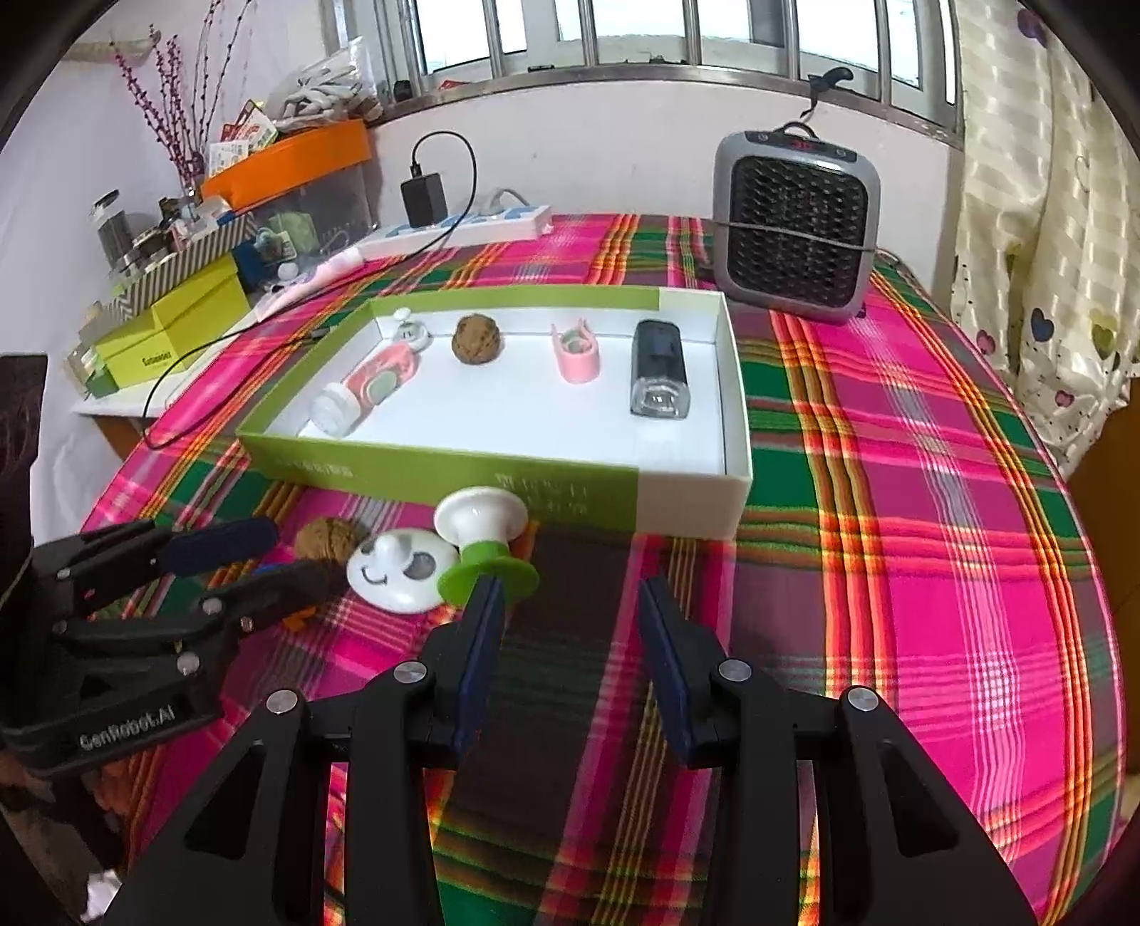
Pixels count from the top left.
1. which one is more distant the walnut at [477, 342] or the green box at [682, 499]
walnut
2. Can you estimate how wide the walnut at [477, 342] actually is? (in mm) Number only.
28
